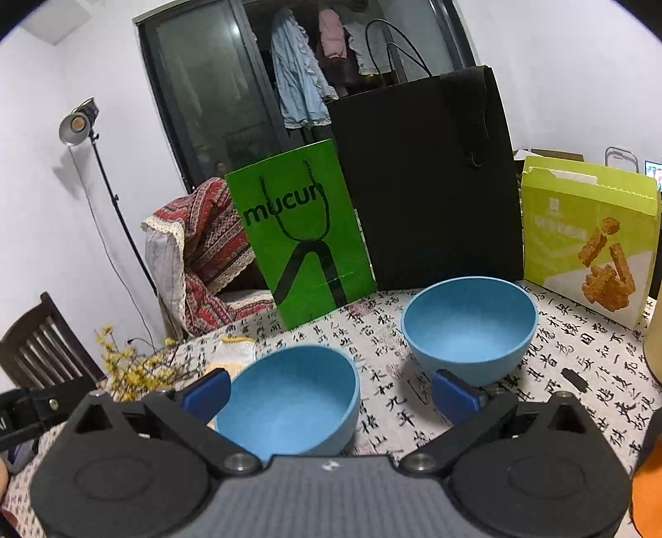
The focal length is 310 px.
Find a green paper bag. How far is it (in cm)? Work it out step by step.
Position in the image: (301, 236)
Endpoints: (254, 252), (356, 215)
Size in pixels = √((356 - 254)² + (252 - 215)²) = 109 px
Real size ≈ 17.1 cm
Depth = focal length · real size / size in pixels = 310 · 17.1 / 109 = 48.6 cm
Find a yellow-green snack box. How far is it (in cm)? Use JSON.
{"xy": [587, 239], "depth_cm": 28.7}
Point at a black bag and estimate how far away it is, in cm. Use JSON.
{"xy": [426, 177], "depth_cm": 40.6}
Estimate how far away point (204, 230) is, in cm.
95.4
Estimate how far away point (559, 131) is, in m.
1.520
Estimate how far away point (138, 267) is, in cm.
148.2
